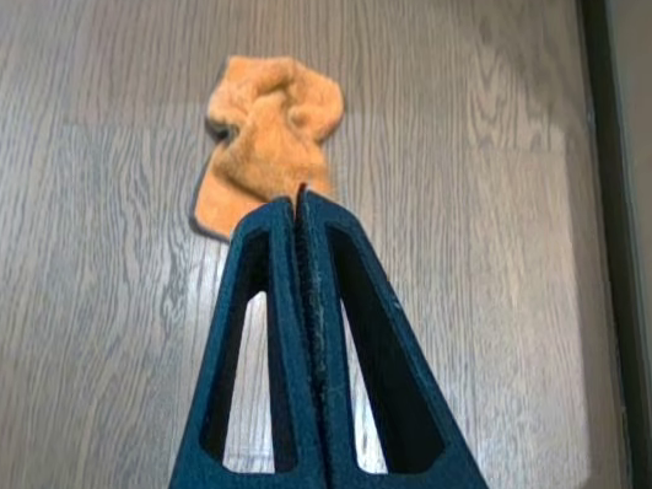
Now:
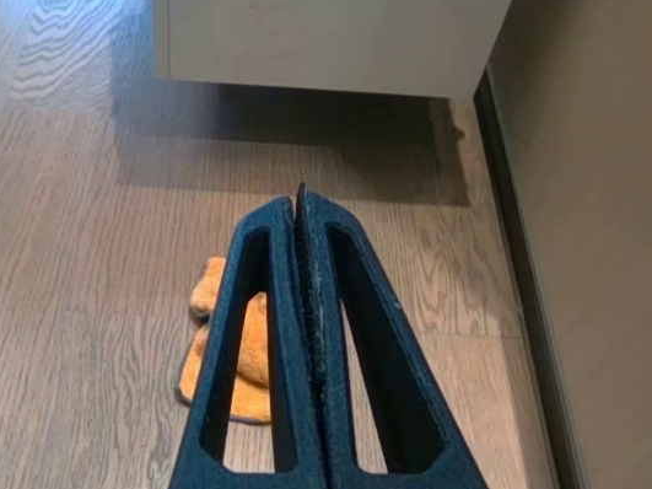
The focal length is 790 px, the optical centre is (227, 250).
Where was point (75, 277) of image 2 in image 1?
[72, 82]
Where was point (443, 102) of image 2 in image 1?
out of view
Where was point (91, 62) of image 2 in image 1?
out of view
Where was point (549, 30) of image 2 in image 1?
out of view
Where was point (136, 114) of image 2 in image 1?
out of view
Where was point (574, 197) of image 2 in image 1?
out of view
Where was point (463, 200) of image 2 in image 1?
out of view
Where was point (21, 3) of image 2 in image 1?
out of view
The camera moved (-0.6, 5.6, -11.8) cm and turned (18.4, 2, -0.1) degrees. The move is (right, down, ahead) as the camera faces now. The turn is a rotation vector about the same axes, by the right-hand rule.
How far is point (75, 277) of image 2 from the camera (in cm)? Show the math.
Same point in image 1: (72, 82)
Lens distortion: small
With the camera's turn undone = (72, 82) rotated by (-18.4, -2, 0.1) degrees = (46, 338)
Parallax in y = 338 - 277 = 61 px
Pixels from centre = 338 - 250 = 88 px
Depth = (focal length * move down - pixels from centre * move ahead) / parallax = (790 * 5.6 - 88 * (-11.8)) / 61 = (4424 - (-1038.4)) / 61 = 5462.4 / 61 = 89.5 cm
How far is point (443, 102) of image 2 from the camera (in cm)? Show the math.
Same point in image 1: out of view, so can't triangulate
Estimated depth ≈ 110.3 cm
